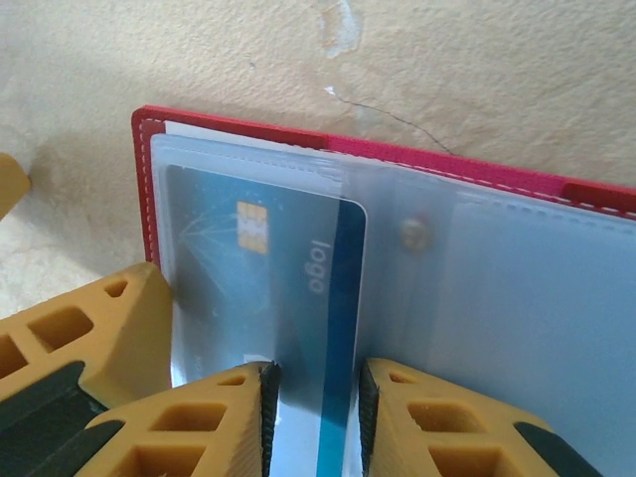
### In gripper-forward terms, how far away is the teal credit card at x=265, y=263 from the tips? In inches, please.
0.3in

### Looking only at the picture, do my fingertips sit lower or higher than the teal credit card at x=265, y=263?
lower

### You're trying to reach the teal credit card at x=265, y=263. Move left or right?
left

